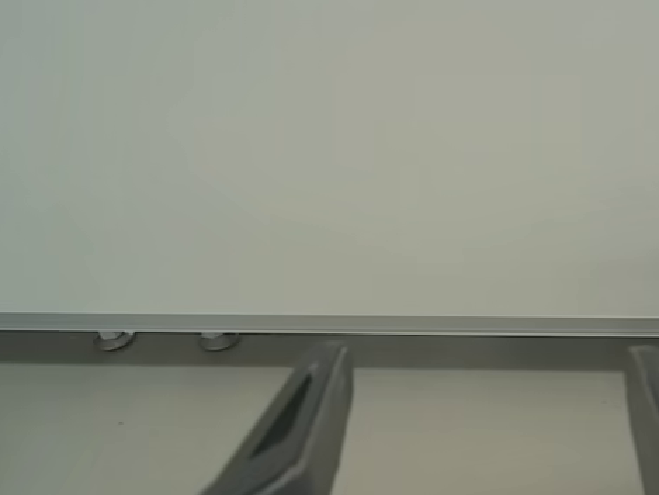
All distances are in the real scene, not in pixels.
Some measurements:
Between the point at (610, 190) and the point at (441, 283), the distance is 0.152 metres.
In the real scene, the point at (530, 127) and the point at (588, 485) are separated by 0.272 metres, point to point.
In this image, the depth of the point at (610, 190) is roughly 0.469 metres.
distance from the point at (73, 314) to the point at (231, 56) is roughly 0.298 metres
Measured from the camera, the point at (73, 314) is 0.653 metres away.
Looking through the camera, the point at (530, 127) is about 0.459 metres away.
